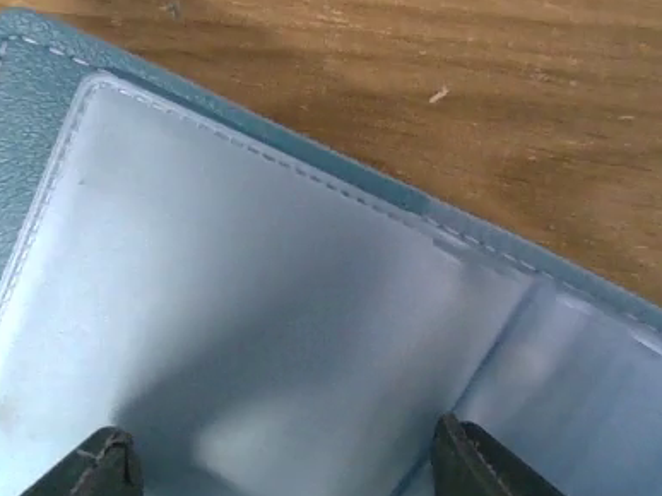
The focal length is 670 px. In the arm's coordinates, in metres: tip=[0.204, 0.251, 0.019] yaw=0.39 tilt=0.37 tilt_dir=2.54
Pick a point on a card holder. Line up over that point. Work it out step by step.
Card holder: at (151, 262)
Spot straight below the gripper: (290, 461)
Offset right in the image: about -0.018 m
Offset up in the image: about 0.029 m
Image right, in the arm's axes = (cos(yaw), sin(yaw)) = (cos(0.39), sin(0.39)) = (0.925, 0.380)
Image up, in the arm's axes = (-sin(yaw), cos(yaw)) = (-0.380, 0.925)
Move = offset right * image right + offset up * image up = -0.018 * (0.925, 0.380) + 0.029 * (-0.380, 0.925) = (-0.028, 0.020) m
Target = tip + move = (0.204, 0.251) + (-0.028, 0.020) = (0.176, 0.271) m
Length of the move = sqrt((-0.028)^2 + 0.020^2) = 0.034 m
Lined up before moving (within 0.02 m)? 0.034 >= 0.02, so no
